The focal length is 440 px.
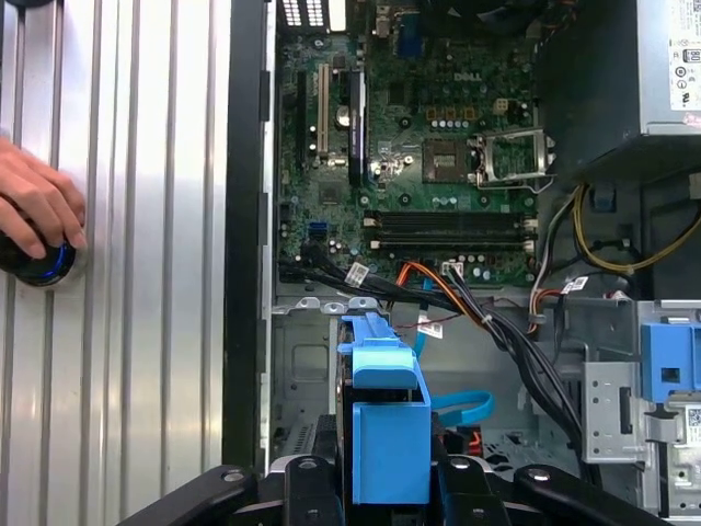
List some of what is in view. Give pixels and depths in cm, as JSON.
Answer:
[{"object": "slatted bench", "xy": [144, 275], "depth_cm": 43.2}]

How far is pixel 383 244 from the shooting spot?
0.396m

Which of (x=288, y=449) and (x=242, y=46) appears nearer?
(x=242, y=46)

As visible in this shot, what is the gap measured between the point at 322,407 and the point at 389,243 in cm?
16.9

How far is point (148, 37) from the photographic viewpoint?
0.445 metres

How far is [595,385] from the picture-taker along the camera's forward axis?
26.1 centimetres

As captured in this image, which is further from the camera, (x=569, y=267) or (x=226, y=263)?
(x=569, y=267)

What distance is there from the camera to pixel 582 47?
341 mm

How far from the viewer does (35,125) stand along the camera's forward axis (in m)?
0.442

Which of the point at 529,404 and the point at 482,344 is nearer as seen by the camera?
the point at 529,404

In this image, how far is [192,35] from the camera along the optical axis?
0.445 metres

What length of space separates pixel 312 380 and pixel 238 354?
0.592 ft

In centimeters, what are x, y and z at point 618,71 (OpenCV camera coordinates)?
(18.6, -13.5, 29.6)

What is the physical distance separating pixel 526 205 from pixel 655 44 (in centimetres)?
16.3

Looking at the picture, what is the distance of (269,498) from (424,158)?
1.178ft

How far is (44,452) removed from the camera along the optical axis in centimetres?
42.4

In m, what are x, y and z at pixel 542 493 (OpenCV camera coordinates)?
(0.047, 0.054, 0.104)

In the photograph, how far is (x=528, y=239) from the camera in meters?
0.394
